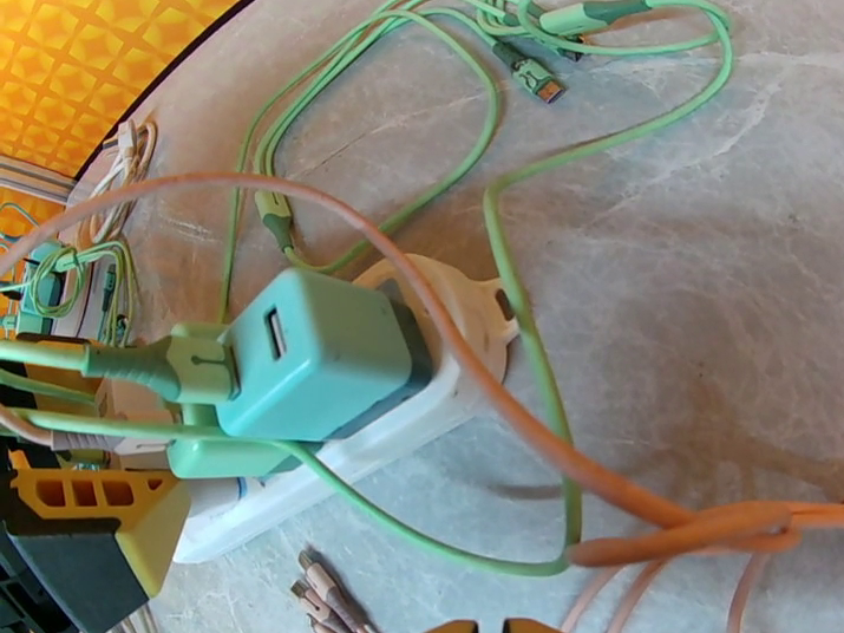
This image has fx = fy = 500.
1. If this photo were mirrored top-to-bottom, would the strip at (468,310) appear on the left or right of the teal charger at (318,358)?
right
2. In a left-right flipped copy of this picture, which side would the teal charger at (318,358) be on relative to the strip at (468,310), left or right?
right
